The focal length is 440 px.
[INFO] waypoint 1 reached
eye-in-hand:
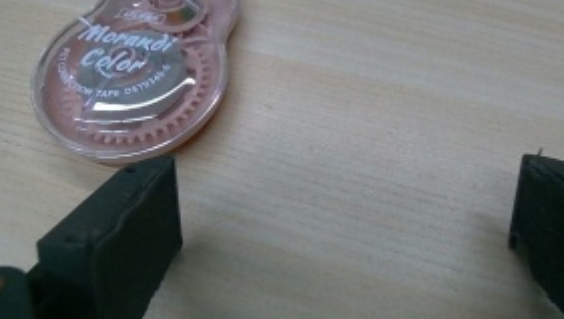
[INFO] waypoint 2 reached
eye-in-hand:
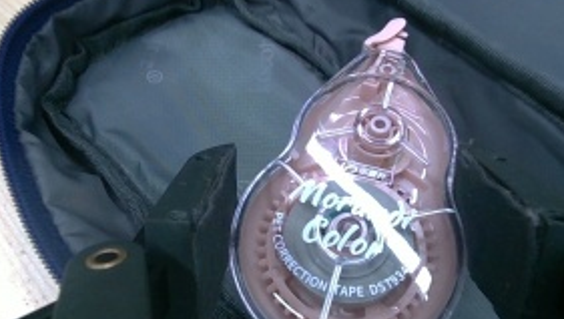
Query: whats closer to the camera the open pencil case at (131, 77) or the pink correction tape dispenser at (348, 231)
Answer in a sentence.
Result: In this photo, of the open pencil case at (131, 77) and the pink correction tape dispenser at (348, 231), the one closer to the camera is the pink correction tape dispenser.
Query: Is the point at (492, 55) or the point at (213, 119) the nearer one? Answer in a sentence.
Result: Looking at the point at (492, 55) and the point at (213, 119), the camera sits closer to the point at (492, 55).
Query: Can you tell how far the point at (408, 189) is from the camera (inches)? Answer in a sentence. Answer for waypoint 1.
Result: From the lens, the point at (408, 189) is about 4.4 in away.
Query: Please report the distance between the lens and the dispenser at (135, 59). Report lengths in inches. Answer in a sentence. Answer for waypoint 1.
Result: Looking through the camera, the dispenser at (135, 59) is about 4.7 in away.
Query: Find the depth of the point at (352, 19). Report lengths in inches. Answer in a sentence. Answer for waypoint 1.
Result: Relative to the camera, the point at (352, 19) sits at a depth of 5.5 in.
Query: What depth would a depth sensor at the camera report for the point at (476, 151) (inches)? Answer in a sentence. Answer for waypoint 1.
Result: The point at (476, 151) has a depth from the camera of 4.5 in.
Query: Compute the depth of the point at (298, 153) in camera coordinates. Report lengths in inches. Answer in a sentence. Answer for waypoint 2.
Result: The estimated depth of the point at (298, 153) from the camera is 3.5 in.
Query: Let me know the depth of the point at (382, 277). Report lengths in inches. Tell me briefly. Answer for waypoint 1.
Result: The camera depth at the point at (382, 277) is 4.0 in.
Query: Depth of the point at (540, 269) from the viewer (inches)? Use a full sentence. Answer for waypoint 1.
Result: The distance from the camera to the point at (540, 269) comes out to 3.1 in.
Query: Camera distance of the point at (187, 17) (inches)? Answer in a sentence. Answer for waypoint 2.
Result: From where the picture was taken, the point at (187, 17) is about 7.8 in away.
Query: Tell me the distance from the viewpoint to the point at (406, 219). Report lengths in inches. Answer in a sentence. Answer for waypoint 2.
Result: The camera is separated from the point at (406, 219) by 3.2 in.
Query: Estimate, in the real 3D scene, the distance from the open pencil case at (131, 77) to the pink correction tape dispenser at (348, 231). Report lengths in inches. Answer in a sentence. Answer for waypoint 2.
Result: The distance from the open pencil case at (131, 77) to the pink correction tape dispenser at (348, 231) is 5.3 in.
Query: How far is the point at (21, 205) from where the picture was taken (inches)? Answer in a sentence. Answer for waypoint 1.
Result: The point at (21, 205) appears at a camera distance of 4.6 in.
